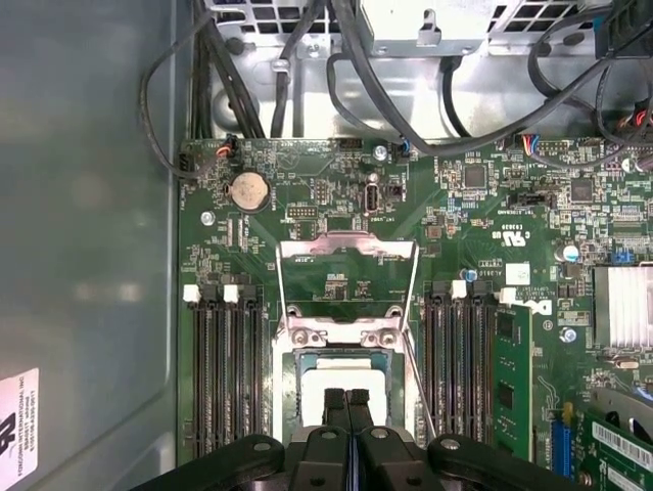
Euclidean distance pixel <55, 211> to the raised cpu cover located at <346, 247>	133 mm
range pixel <471, 359> to pixel <203, 368>	143 mm
depth reading for the raised cpu cover located at <346, 247>	216 mm
pixel <203, 368> depth from viewpoint	216 mm
